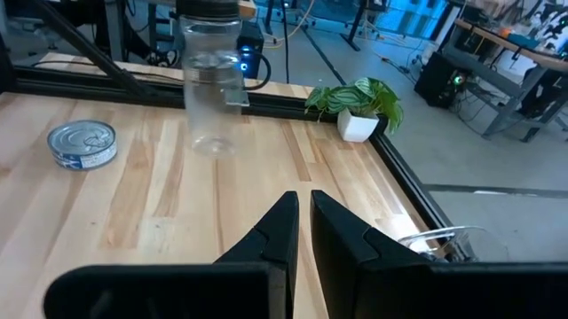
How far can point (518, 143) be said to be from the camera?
9.919 ft

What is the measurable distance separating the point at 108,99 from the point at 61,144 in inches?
7.13

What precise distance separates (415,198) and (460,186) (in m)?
1.959

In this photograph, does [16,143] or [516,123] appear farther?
[516,123]

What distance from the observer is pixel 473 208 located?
6.469 ft

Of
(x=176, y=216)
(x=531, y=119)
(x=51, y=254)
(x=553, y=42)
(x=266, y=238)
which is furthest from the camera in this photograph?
(x=531, y=119)

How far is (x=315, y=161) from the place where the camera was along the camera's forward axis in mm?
564

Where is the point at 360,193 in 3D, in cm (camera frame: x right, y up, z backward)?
(14.1, -6.7, -52.1)

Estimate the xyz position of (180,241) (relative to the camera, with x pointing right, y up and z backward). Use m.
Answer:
(-0.130, -0.108, -0.367)

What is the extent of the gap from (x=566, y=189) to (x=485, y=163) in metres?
0.706

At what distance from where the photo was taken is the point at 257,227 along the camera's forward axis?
0.247 feet

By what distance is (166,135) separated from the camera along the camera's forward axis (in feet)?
1.710

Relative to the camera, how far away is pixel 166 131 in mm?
530

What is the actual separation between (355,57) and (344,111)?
3.808m

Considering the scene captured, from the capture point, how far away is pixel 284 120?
65.4 cm

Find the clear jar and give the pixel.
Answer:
[211,84]

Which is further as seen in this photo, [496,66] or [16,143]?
[496,66]

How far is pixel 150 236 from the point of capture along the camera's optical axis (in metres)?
0.363
